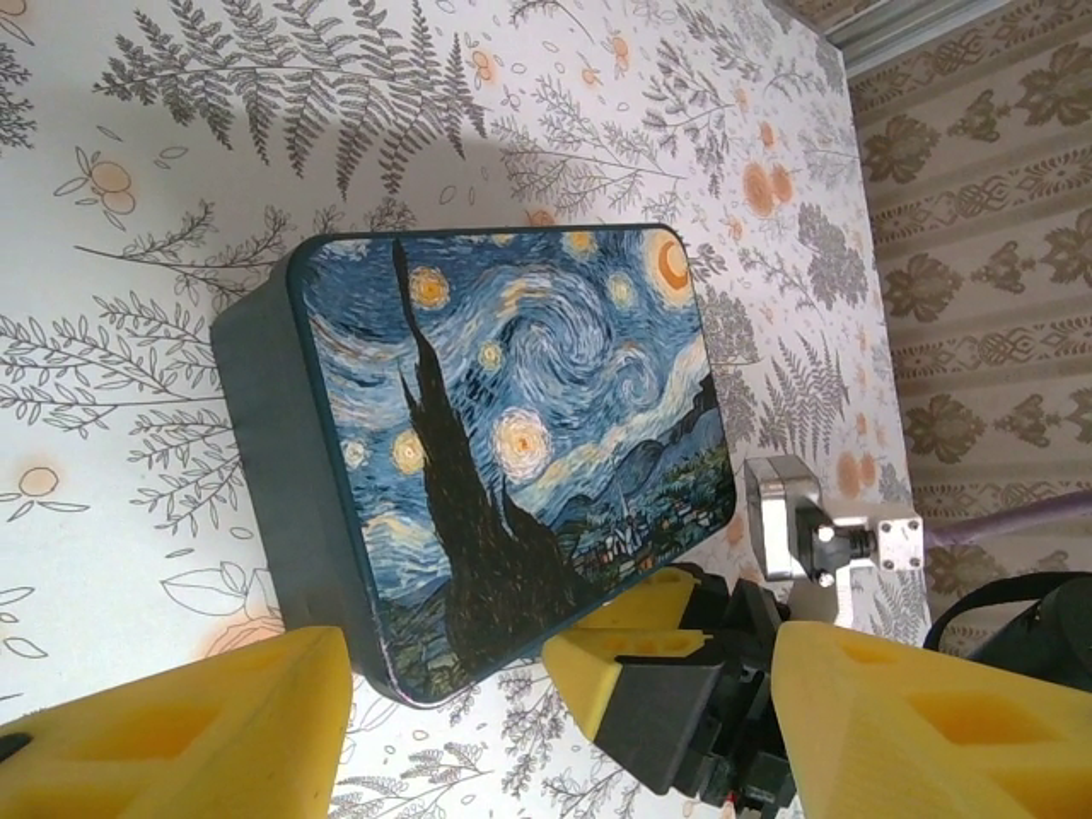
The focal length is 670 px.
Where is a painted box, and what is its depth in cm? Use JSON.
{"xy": [475, 413], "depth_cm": 19.5}
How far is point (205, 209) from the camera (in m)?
0.222
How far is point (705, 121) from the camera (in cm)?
45.0
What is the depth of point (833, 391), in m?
0.535
